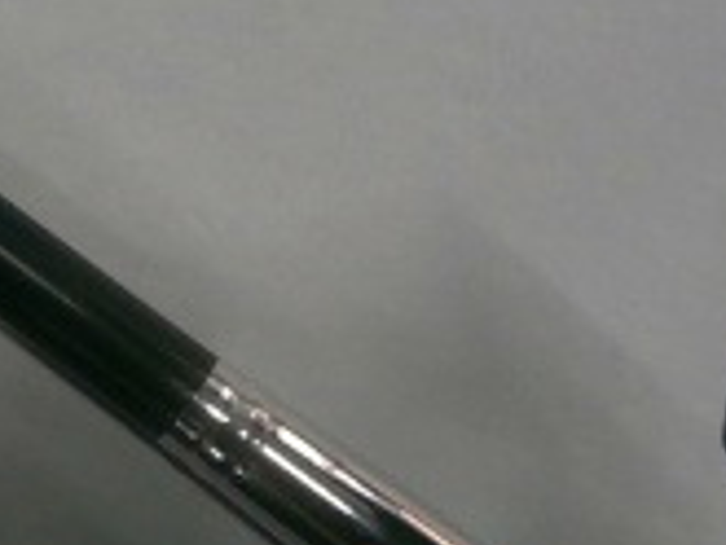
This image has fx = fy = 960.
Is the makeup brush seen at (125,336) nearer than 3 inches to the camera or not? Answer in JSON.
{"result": false}
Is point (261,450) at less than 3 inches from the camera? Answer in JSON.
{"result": false}
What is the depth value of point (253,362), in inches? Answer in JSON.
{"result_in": 5}
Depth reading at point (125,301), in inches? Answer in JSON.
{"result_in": 4}
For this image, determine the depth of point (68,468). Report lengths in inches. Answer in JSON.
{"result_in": 5}
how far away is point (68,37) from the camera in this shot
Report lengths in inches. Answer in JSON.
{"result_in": 5}
